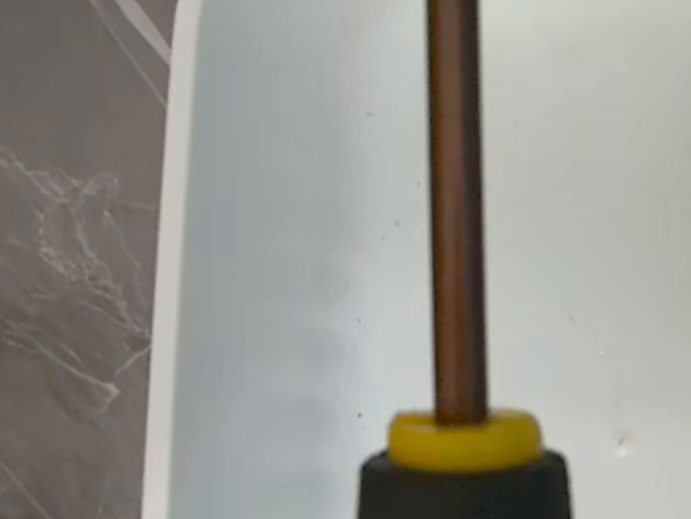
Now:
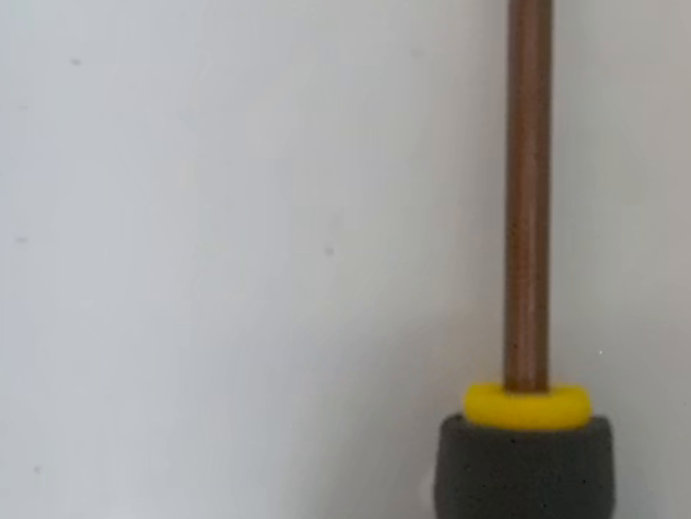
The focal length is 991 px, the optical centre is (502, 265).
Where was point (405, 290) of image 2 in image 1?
[614, 334]
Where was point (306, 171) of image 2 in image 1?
[569, 273]
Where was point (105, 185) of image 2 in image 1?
hidden
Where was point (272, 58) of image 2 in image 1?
[557, 219]
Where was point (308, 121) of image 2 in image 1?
[571, 249]
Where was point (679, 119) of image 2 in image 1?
out of view
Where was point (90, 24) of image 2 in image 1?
hidden
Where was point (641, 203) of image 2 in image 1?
out of view
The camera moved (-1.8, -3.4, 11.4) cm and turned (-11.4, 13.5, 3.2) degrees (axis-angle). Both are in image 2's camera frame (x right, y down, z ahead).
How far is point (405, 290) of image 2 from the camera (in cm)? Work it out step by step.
Same point in image 1: (614, 334)
Lens distortion: small
Corrected for the turn = (614, 334) rotated by (11.4, -13.5, -3.2) degrees = (377, 135)
Parallax in y = 135 - 290 = -155 px
Pixels from centre = 135 - 265 = -130 px
Depth = (focal length * move down - pixels from centre * move ahead) / parallax = (991 * (-3.4) - (-130) * 11.4) / (-155) = (-3369.4 - (-1482)) / (-155) = -1887.4 / (-155) = 12.2 cm
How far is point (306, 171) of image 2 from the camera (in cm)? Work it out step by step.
Same point in image 1: (569, 273)
Lens distortion: small
Corrected for the turn = (569, 273) rotated by (11.4, -13.5, -3.2) degrees = (327, 74)
Parallax in y = 74 - 171 = -97 px
Pixels from centre = 74 - 265 = -191 px
Depth = (focal length * move down - pixels from centre * move ahead) / parallax = (991 * (-3.4) - (-191) * 11.4) / (-97) = (-3369.4 - (-2177.4)) / (-97) = -1192 / (-97) = 12.3 cm
